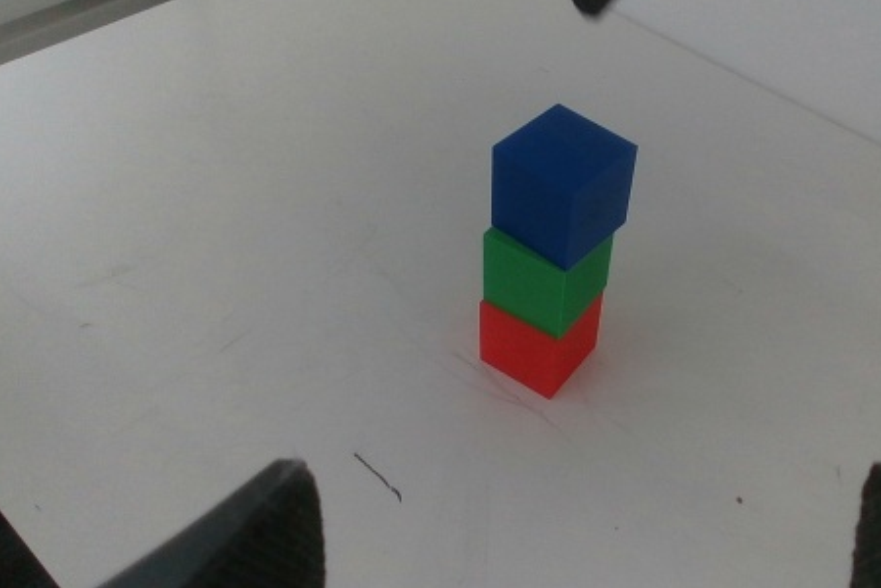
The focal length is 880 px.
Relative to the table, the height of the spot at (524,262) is 0.106 m.
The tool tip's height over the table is 0.316 m.
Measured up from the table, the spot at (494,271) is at 0.088 m.
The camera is 0.423 m above the table.
